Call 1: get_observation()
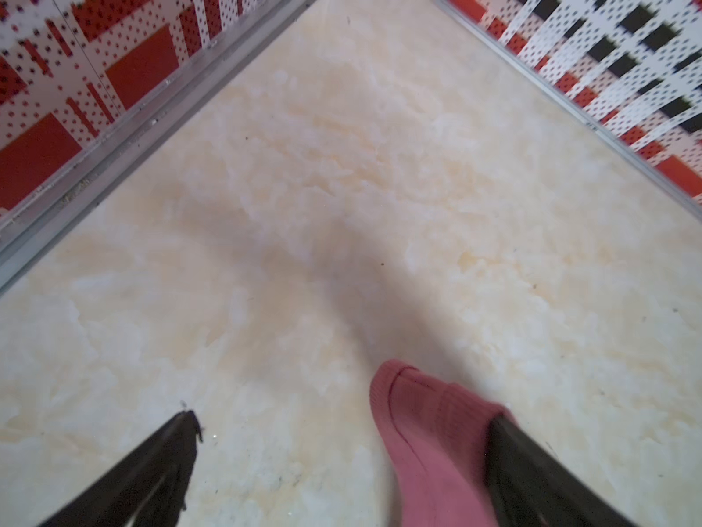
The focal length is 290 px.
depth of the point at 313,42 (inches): 11
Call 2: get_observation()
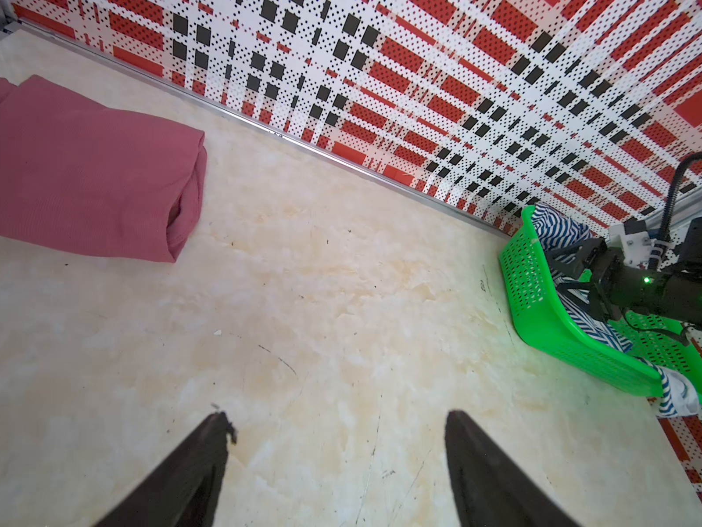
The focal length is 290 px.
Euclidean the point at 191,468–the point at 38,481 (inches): 9
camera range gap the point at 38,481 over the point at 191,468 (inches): 4
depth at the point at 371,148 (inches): 23
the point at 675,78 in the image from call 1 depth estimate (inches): 14
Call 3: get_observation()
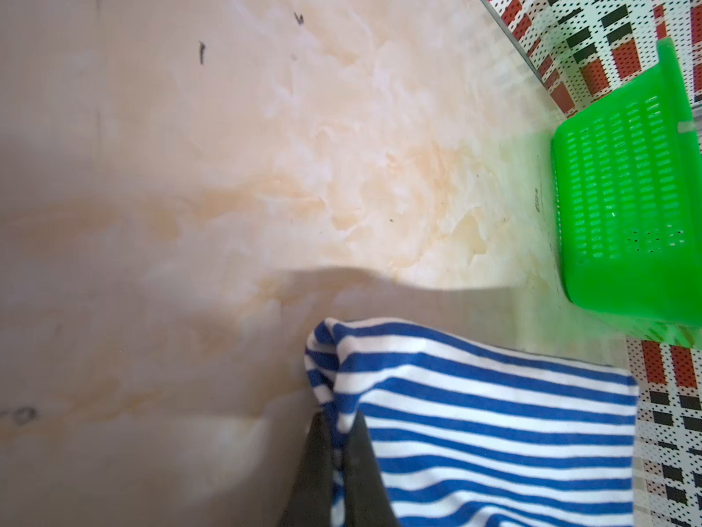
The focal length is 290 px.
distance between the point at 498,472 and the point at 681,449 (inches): 25
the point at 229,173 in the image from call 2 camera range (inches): 15
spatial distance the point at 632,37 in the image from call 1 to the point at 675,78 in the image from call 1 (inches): 3
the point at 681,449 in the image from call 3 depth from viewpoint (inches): 20
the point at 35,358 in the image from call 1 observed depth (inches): 6
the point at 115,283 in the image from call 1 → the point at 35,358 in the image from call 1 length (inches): 2
